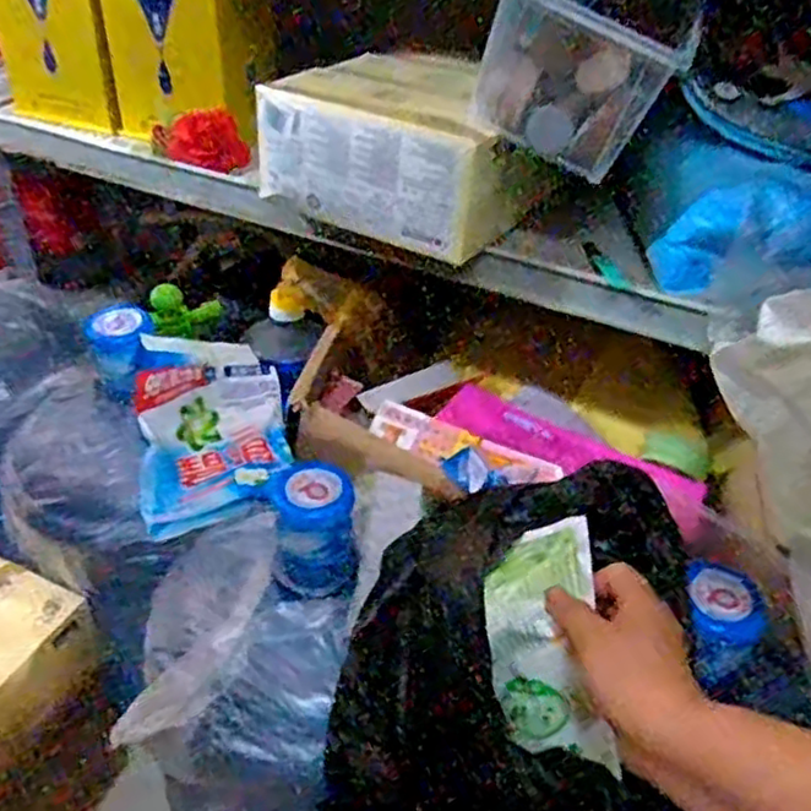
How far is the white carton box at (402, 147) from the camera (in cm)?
76.7
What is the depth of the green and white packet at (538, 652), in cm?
50.0
